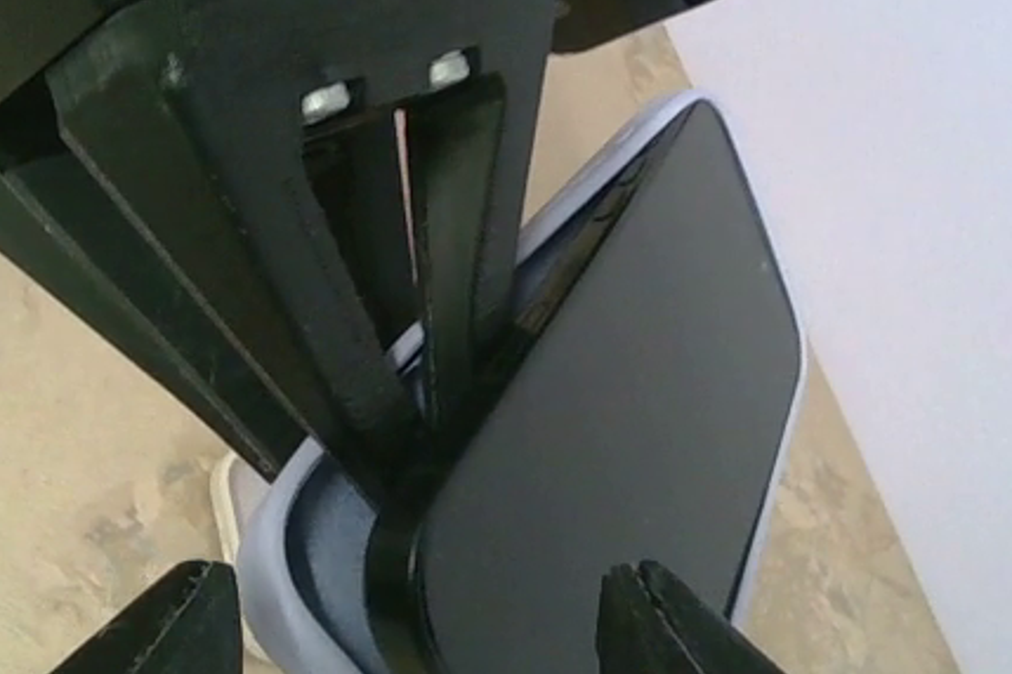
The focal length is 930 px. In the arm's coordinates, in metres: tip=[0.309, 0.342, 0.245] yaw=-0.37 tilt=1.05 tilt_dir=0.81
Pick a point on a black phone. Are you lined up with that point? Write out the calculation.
Black phone: at (631, 439)
Spot straight below the gripper: (419, 612)
Error right in the image ~ 0.045 m
Error up in the image ~ 0.030 m
Image right, in the arm's axes = (cos(yaw), sin(yaw)) = (cos(-0.37), sin(-0.37)) = (0.932, -0.362)
Image up, in the arm's axes = (-sin(yaw), cos(yaw)) = (0.362, 0.932)
Move = error right * image right + error up * image up = 0.045 * (0.932, -0.362) + 0.030 * (0.362, 0.932) = (0.053, 0.012) m
Goal = tip + move = (0.309, 0.342) + (0.053, 0.012) = (0.362, 0.354) m
Length of the move = sqrt(0.053**2 + 0.012**2) = 0.054 m
Lined up (within 0.02 m)? 0.054 >= 0.02, so no
